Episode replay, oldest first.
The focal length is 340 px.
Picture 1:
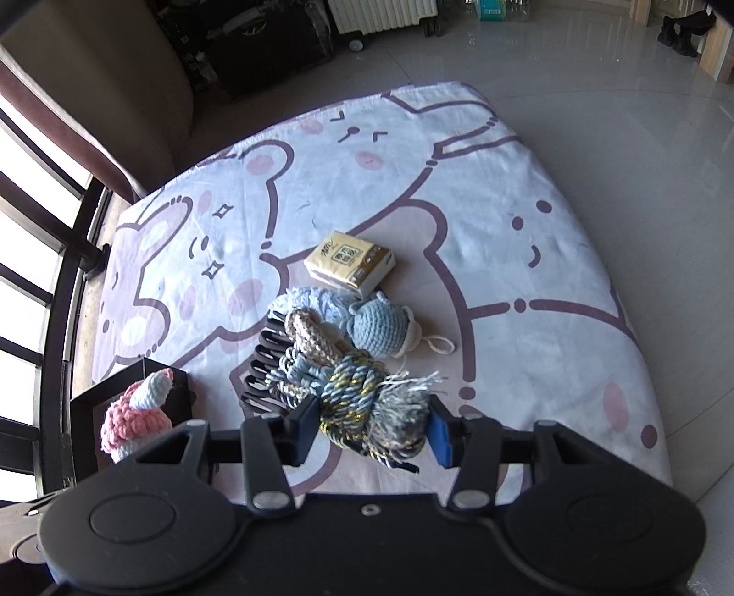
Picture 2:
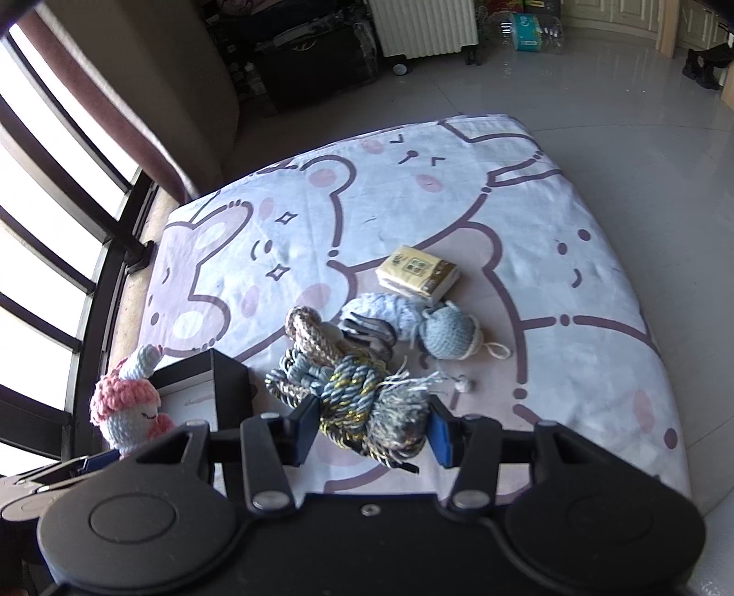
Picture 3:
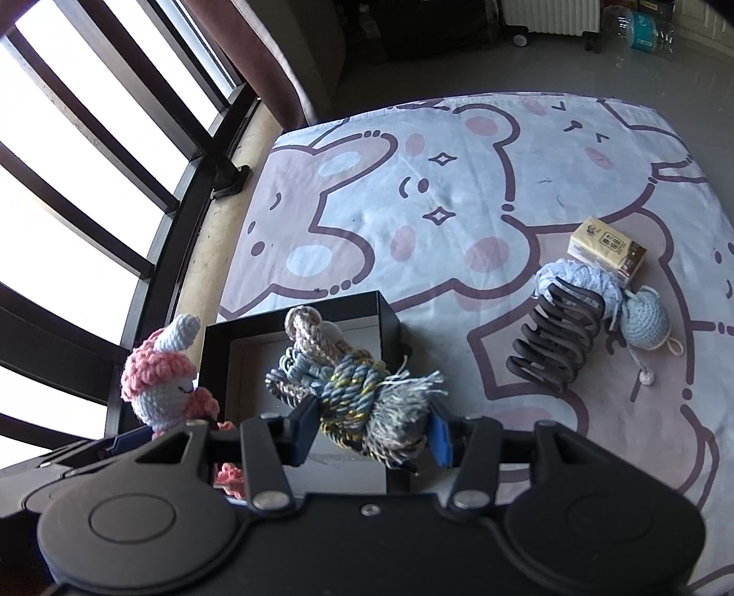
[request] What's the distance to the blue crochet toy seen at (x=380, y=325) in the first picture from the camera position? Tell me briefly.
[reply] 10.6 inches from the camera.
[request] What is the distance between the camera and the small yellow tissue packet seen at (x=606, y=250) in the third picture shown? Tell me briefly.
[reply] Roughly 10.5 inches.
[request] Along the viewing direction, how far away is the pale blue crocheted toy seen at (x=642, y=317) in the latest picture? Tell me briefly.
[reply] Roughly 8.8 inches from the viewpoint.
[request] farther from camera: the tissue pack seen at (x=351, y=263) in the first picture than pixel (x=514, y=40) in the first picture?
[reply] no
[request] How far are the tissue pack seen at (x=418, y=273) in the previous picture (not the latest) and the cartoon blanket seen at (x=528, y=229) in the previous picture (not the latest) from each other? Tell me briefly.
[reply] Approximately 6.4 inches.
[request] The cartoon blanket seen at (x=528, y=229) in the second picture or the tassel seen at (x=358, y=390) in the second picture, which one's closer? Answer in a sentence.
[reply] That would be the tassel.
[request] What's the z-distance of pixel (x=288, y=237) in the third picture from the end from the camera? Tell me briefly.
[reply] About 15.3 inches.
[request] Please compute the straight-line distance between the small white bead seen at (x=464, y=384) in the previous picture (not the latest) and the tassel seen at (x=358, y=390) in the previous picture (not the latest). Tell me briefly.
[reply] Somewhere around 8.2 inches.
